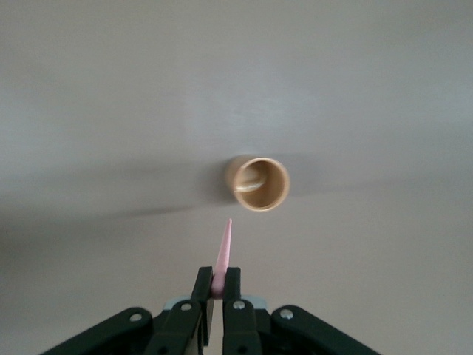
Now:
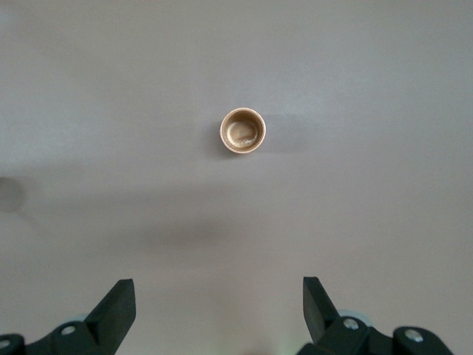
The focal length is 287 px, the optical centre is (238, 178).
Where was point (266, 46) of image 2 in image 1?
[275, 76]
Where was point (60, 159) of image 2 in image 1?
[15, 207]
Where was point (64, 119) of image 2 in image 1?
[20, 157]
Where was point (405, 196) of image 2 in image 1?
[413, 237]
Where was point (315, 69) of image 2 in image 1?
[328, 104]
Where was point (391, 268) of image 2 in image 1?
[397, 310]
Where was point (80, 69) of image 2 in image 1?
[41, 94]
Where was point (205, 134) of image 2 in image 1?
[203, 175]
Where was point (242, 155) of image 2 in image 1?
[245, 199]
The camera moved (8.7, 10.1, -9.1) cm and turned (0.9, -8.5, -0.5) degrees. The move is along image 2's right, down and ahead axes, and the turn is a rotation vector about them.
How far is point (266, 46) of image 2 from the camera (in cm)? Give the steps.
In image 1: (275, 76)
Lens distortion: small
Corrected for the turn = (275, 76) rotated by (-0.9, 8.5, 0.5) degrees = (320, 79)
Disparity in x = 320 − 266 = 54 px
Pixels from centre = 320 − 238 = 82 px
Depth = (focal length × move right − pixels from centre × move ahead) ÷ disparity = (287 × 8.7 − 82 × (-9.1)) ÷ 54 = (2496.9 − (-746.2)) ÷ 54 = 3243.1 ÷ 54 = 60.1 cm
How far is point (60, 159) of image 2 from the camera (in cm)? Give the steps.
In image 1: (15, 207)
Lens distortion: small
Corrected for the turn = (15, 207) rotated by (-0.9, 8.5, 0.5) degrees = (76, 207)
Disparity in y = 207 − 159 = 48 px
Pixels from centre = 207 − 178 = 29 px
Depth = (focal length × move down − pixels from centre × move ahead) ÷ disparity = (287 × 10.1 − 29 × (-9.1)) ÷ 48 = (2898.7 − (-263.9)) ÷ 48 = 3162.6 ÷ 48 = 65.9 cm
